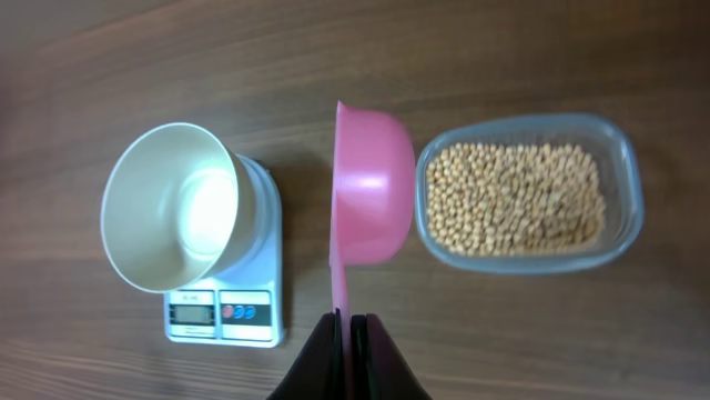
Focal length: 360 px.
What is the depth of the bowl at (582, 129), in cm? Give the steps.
True span ≈ 12.4 cm
Opposite edges: (521, 117), (535, 274)
Apparent span = √((535 − 521)² + (274 − 117)²) = 158 px
Distance = focal length × true span / apparent span = 360 × 12.4 / 158 = 28.3 cm
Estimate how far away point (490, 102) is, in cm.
37.0
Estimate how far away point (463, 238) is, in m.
0.292
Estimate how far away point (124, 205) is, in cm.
38.8
